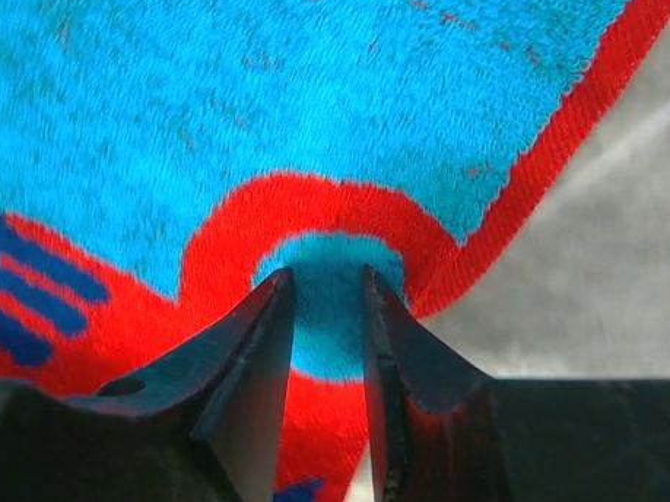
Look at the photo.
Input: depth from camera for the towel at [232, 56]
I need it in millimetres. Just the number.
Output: 129
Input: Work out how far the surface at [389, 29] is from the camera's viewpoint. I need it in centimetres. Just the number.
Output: 12
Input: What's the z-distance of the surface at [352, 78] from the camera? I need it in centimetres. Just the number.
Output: 13
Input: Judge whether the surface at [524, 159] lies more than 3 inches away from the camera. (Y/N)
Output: Y
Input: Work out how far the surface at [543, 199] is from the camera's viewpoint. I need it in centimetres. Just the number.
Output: 14
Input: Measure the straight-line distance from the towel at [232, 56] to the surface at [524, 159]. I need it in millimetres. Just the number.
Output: 71
